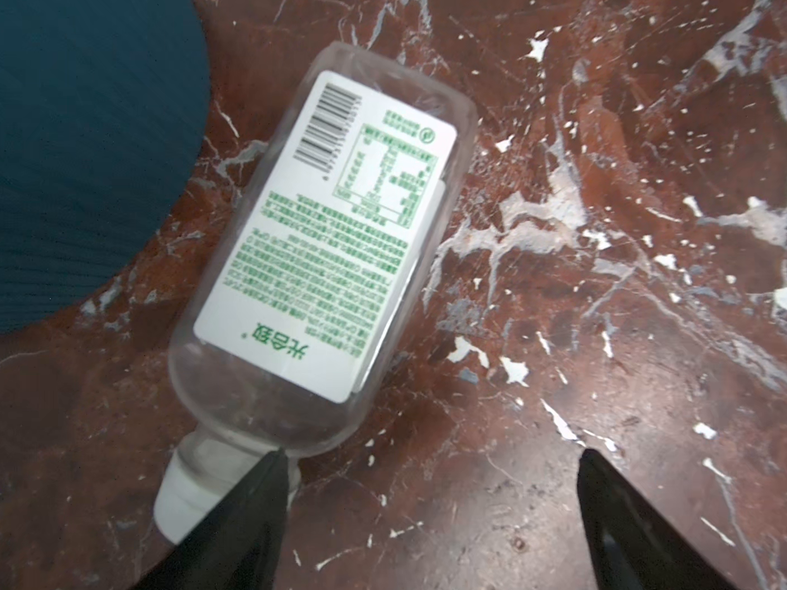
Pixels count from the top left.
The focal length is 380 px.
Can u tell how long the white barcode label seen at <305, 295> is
Around 9.3 centimetres
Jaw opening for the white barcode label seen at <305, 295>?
Around 5.5 centimetres
